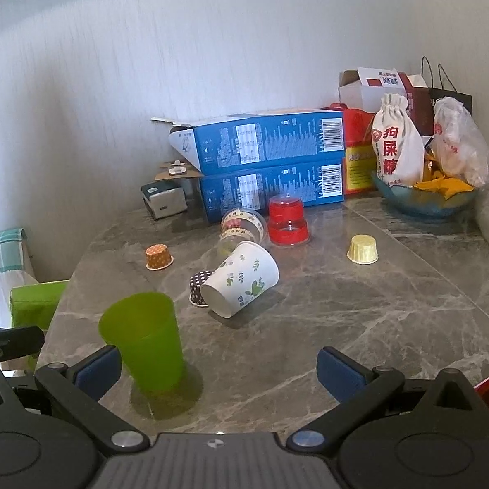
Suppose a detector swapped the horizontal pixel positions of the white paper cup and the orange liner at pixel (157, 256), with x growing rightward. Would the x-value it gives the orange liner at pixel (157, 256) be too large or too small?
Too large.
To find the orange liner at pixel (157, 256) in a copy of this photo flipped top-to-bottom, should you look on the right or left?
Left.
Sweeping across the picture rightward, which of the yellow liner at pixel (363, 249) or the white paper cup gets touched last?
The yellow liner.
In which direction, leftward or rightward from the camera, would a sideways sweep of the yellow liner at pixel (363, 249) bring it into contact with the dotted dark liner at pixel (196, 285)?
Leftward.
